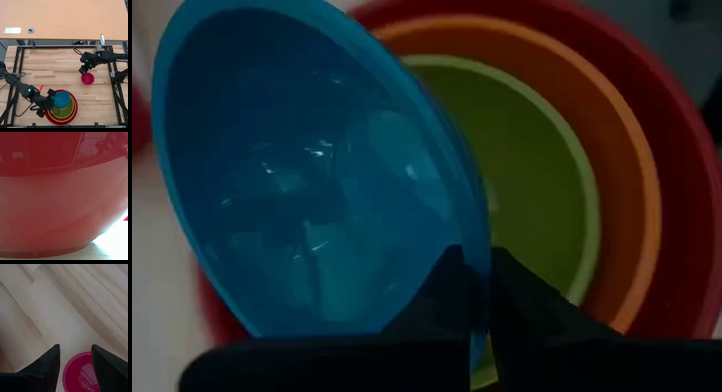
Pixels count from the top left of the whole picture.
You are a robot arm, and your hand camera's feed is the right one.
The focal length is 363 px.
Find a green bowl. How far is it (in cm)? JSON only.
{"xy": [536, 190], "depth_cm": 21.9}
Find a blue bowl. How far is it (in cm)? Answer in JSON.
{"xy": [308, 177], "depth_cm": 15.5}
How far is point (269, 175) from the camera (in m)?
0.154
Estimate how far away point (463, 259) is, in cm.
9.3
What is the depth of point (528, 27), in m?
0.223
